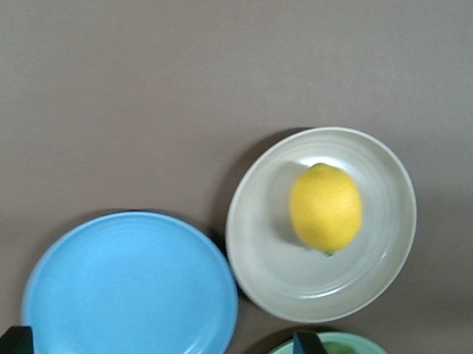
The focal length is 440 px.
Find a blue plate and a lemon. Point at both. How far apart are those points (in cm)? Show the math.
Blue plate: pixel (131, 304), depth: about 42.1 cm
Lemon: pixel (326, 205), depth: about 39.2 cm
Offset in the image plane: about 20.1 cm
Depth offset = 42.1 - 39.2 = 2.9 cm
Straight-line distance = sqrt(offset in the image plane^2 + depth offset^2) = sqrt(20.1^2 + 2.9^2) = 20.3 cm
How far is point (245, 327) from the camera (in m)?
0.451
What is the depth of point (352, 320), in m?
0.471
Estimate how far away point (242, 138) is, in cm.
42.8
